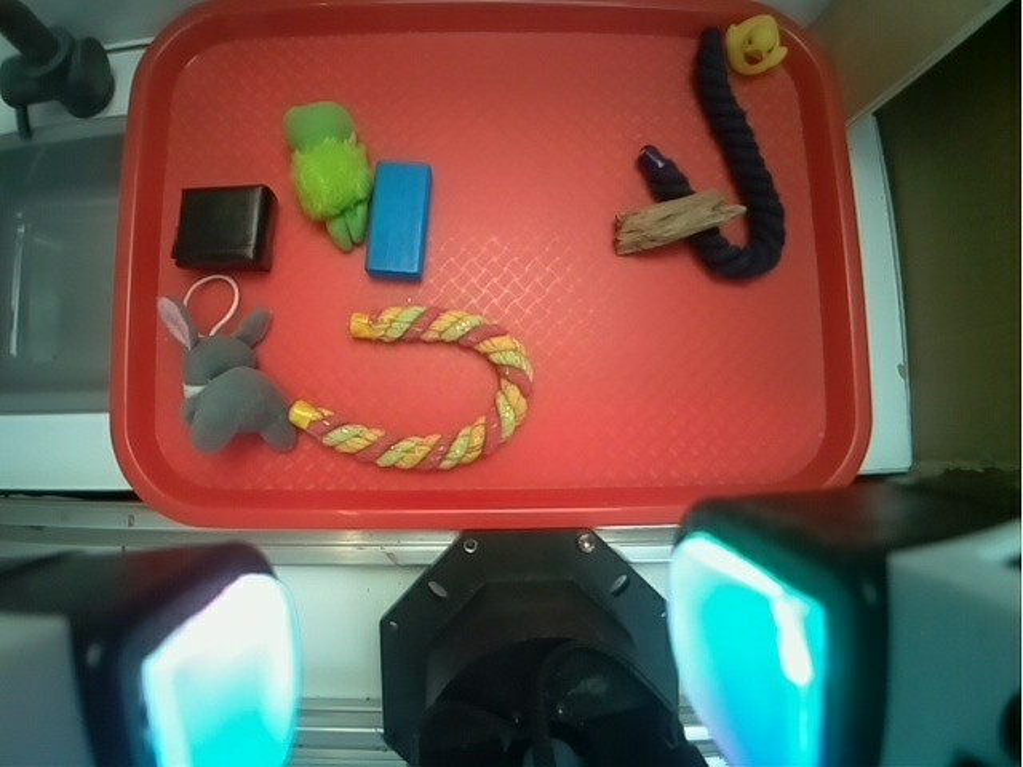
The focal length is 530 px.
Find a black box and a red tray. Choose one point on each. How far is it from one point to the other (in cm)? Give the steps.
Black box: at (222, 226), depth ≈ 26.1 cm
Red tray: at (481, 504), depth ≈ 26.2 cm
Offset across the image ≈ 19.2 cm
Depth offset = 26.2 - 26.1 = 0.1 cm
Distance = √(offset across the image² + depth offset²) = √(19.2² + 0.1²) = 19.2 cm
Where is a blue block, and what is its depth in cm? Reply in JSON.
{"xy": [397, 219], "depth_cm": 26.7}
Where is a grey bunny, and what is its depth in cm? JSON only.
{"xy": [229, 393], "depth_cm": 24.4}
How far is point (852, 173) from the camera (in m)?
0.30
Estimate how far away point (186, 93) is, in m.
0.29
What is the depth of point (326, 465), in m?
0.27
